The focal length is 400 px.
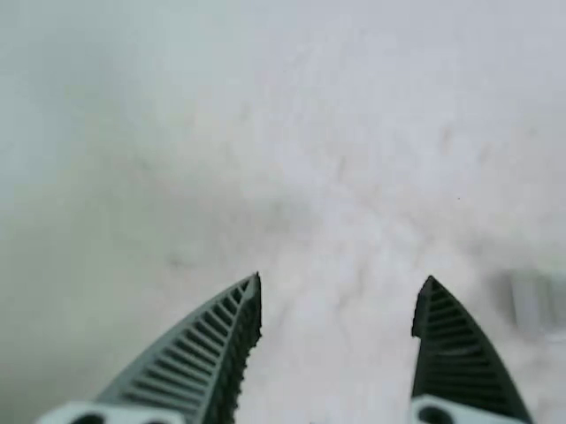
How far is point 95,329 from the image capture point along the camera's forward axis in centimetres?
17.7

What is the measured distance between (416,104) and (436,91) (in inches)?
0.49

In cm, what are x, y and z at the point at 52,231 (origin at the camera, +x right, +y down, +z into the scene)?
(-10.6, 0.9, 18.5)

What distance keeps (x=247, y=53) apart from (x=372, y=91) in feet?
0.214

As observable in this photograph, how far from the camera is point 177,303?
0.179m

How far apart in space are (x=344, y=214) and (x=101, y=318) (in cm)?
11.9

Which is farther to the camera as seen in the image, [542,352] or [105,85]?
[105,85]

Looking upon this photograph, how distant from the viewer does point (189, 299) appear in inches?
7.04

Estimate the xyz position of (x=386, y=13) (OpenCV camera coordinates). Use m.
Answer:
(0.052, -0.101, 0.204)

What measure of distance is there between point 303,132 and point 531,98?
11.2 cm

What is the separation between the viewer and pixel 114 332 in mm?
177

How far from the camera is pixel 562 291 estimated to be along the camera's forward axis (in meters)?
0.148

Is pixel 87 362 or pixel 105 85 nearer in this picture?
pixel 87 362

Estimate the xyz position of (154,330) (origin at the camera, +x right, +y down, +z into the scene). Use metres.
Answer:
(-0.057, 0.052, 0.177)

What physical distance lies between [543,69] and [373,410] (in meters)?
0.181

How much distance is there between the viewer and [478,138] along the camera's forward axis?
0.627ft

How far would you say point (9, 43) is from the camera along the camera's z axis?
0.203 metres

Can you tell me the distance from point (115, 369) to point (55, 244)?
63mm

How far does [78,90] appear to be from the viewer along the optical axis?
0.649 ft

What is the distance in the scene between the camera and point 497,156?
0.189 metres
